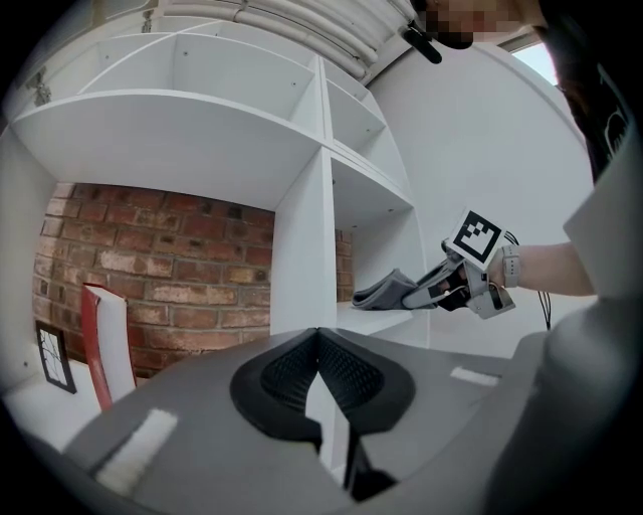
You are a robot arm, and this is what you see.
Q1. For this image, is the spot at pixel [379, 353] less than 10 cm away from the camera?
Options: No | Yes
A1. Yes

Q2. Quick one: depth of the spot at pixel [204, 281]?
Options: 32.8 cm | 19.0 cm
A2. 32.8 cm

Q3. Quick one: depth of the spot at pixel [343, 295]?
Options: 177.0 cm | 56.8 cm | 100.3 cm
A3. 56.8 cm

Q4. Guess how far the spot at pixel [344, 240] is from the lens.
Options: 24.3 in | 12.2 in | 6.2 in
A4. 24.3 in

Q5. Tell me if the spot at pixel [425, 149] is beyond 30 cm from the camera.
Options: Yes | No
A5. Yes

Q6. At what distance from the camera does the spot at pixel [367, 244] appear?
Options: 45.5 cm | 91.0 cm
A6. 45.5 cm

